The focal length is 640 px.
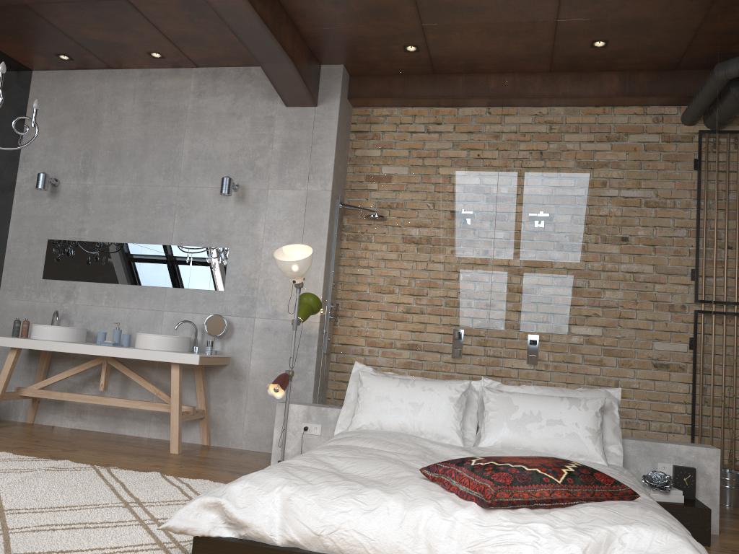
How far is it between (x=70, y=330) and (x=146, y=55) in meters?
2.51

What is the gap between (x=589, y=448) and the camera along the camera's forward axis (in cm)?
358

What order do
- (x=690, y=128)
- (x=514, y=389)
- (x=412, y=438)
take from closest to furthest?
(x=412, y=438) < (x=514, y=389) < (x=690, y=128)

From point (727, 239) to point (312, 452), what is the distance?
3.82 meters

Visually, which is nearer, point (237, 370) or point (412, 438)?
point (412, 438)

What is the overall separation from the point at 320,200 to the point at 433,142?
3.08 feet

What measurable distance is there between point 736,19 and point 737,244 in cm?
169

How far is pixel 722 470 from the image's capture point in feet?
15.9

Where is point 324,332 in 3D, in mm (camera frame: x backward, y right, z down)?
(-4662, -329, 402)

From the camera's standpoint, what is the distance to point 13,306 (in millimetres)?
6002

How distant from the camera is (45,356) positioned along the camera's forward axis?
18.9 ft

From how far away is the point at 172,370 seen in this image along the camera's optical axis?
506 cm

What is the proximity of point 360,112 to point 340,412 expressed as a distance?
2235 mm

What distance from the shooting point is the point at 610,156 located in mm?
4386

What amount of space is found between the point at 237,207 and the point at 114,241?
4.02 ft

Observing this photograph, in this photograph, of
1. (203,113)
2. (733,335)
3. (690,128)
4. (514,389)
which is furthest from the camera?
(203,113)

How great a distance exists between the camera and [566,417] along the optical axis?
3.69 m

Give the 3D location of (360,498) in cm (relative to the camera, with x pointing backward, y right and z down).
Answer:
(-231, -3, 80)

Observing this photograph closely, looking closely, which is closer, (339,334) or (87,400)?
(339,334)

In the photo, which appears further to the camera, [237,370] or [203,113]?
[203,113]

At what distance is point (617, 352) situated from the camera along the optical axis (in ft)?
13.8

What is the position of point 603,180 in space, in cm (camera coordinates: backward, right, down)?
(-438, 160, -66)

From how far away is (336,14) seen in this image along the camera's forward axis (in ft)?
15.6
